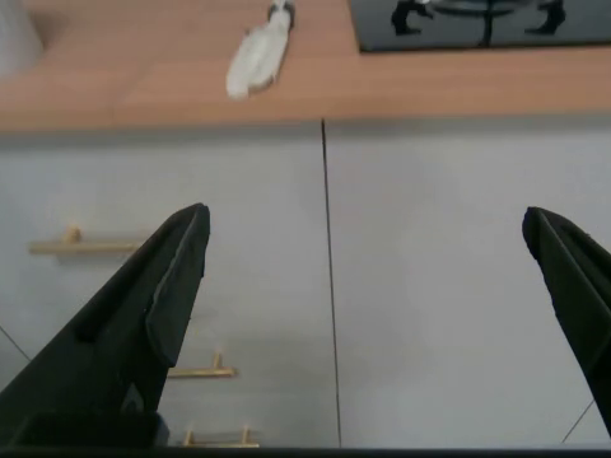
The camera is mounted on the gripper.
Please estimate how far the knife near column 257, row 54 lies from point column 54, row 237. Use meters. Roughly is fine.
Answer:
0.28 meters
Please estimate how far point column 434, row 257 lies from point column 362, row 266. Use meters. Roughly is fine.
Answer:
0.09 meters
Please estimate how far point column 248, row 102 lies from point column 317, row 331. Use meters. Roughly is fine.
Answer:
0.35 meters
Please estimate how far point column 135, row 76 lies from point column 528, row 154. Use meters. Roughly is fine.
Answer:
0.36 meters
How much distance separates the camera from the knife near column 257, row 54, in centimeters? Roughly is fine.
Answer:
35 centimeters
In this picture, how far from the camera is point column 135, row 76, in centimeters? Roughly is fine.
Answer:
36 centimeters
